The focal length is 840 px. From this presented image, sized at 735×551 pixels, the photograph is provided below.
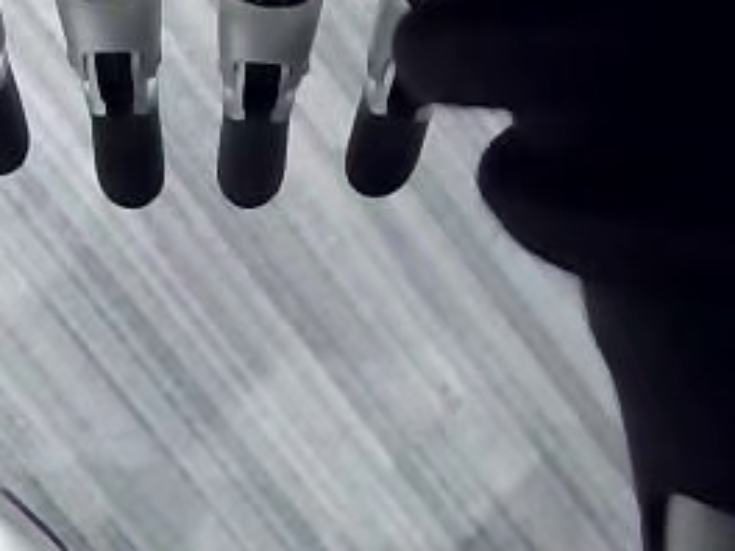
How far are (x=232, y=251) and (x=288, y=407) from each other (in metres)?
0.134

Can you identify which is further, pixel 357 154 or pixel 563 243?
pixel 357 154

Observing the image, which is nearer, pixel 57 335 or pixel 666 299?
pixel 666 299

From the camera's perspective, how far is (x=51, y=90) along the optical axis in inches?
24.54

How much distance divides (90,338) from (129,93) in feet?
1.586

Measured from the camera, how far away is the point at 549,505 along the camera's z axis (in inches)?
30.20

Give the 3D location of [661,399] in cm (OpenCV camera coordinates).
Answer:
(2.1, 0.9, 6.3)

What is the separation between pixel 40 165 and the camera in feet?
2.012

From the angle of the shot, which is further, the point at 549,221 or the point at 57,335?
the point at 57,335

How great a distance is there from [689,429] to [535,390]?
0.730 metres

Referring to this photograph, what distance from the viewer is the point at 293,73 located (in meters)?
0.173

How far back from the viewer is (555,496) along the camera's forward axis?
771 millimetres

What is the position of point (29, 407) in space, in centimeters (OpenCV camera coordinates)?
(-24.6, 9.6, 59.0)

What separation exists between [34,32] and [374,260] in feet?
1.064

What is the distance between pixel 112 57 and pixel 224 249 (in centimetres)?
51.6

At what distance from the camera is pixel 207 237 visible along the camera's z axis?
0.663m

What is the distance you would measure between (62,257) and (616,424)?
0.522 metres

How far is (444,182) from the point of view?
0.762m

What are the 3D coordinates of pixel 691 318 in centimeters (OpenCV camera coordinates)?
(2.1, 0.3, 5.7)

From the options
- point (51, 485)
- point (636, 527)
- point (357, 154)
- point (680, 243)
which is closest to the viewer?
point (680, 243)

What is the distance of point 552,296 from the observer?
796 millimetres

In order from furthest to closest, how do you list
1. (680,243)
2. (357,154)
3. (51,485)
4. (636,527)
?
(636,527)
(51,485)
(357,154)
(680,243)

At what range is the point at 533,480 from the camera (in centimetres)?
76.3
